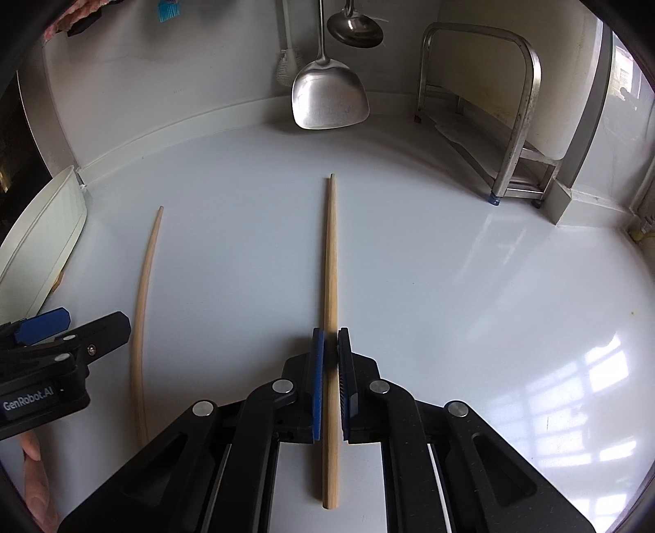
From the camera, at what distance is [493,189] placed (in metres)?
0.19

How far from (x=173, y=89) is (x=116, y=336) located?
372 millimetres

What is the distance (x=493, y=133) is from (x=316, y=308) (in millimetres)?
321

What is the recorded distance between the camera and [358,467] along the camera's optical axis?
9.1 centimetres

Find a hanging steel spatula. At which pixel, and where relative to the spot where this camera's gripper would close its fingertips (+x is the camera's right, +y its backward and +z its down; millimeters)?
(327, 98), offset (-3, -114, -250)

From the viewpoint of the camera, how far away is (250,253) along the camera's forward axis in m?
0.17

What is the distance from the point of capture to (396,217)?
0.601 feet

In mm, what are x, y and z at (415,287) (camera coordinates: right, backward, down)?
(52, -146, 5)

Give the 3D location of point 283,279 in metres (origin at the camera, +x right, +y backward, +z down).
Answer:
(-0.028, -0.153, 0.001)

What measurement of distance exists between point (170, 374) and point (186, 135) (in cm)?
37.9

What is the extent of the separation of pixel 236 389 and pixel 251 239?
105mm

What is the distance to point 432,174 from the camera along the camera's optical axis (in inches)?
8.70

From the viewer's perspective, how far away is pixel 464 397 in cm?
10.5

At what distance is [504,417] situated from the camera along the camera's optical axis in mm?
95

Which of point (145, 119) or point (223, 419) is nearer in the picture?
point (223, 419)

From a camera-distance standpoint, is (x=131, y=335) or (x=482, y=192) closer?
(x=131, y=335)

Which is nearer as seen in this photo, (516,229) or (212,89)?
(516,229)

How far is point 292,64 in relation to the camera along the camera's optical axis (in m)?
0.25
